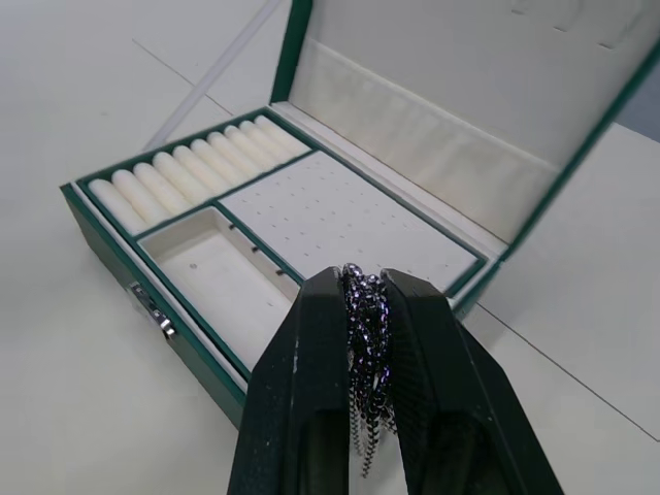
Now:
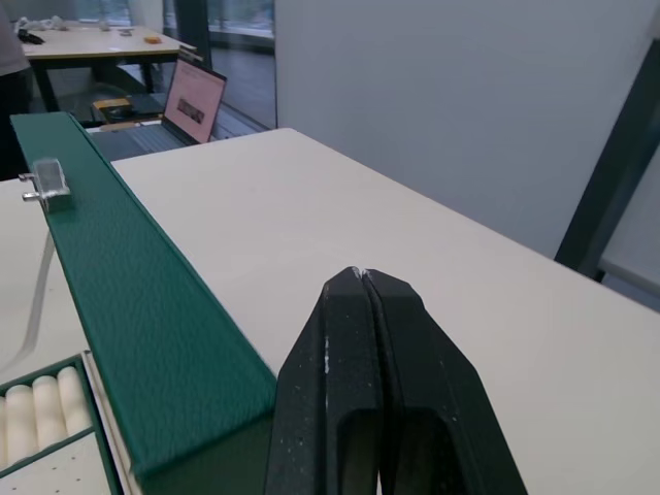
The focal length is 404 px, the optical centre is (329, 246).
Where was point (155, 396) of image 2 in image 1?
on the gripper
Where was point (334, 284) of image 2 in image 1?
on the gripper
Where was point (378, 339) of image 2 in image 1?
on the gripper
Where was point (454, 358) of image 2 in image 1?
on the gripper
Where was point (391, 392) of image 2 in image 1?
on the gripper
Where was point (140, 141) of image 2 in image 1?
out of view
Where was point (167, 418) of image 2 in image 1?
on the gripper
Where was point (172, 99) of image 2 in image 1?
out of view
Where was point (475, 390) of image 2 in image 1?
on the gripper
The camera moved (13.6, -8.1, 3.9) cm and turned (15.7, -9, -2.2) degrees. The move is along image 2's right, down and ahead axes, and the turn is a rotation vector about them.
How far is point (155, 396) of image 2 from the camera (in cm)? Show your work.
Same point in image 1: it moves with the camera, so can't triangulate
Depth: about 9.5 cm
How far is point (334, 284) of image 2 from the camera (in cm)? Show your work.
Same point in image 1: it moves with the camera, so can't triangulate
Depth: about 8.4 cm
